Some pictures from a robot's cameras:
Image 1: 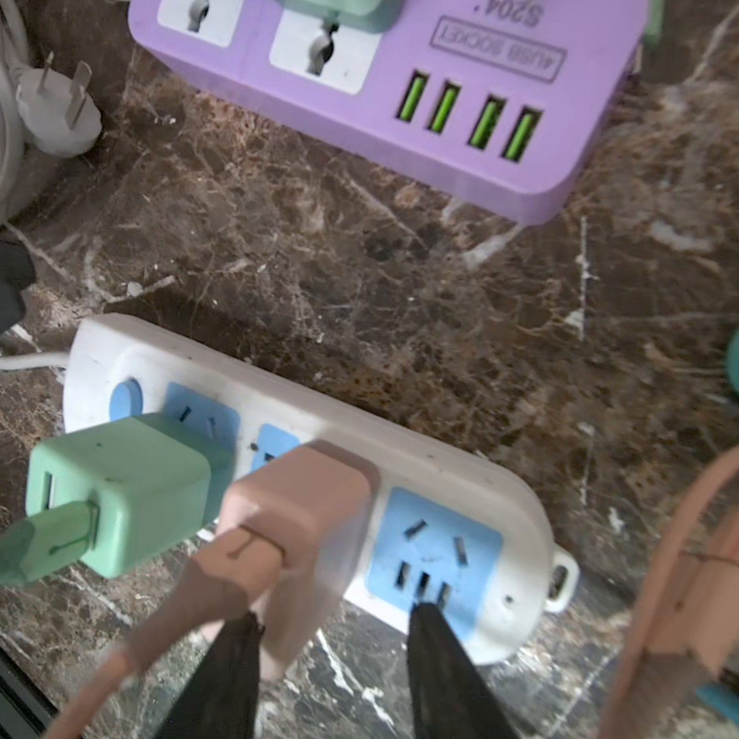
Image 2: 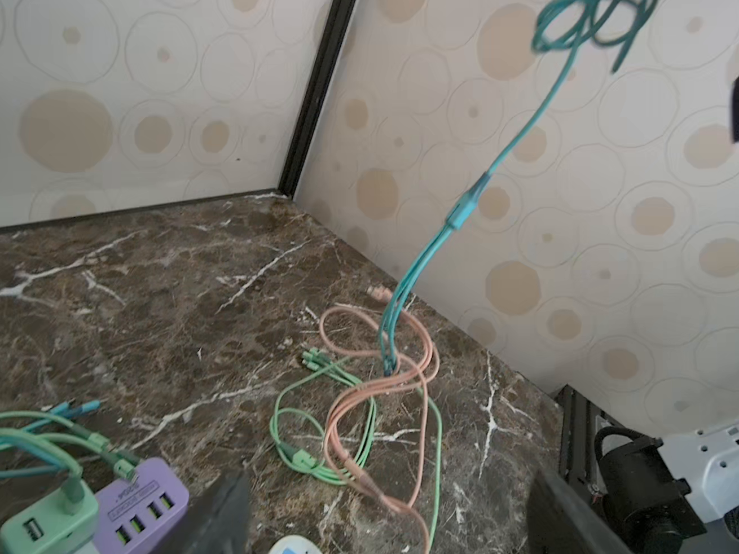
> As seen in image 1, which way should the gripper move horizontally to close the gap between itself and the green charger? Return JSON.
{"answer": "left"}
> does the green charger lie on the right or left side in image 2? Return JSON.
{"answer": "left"}
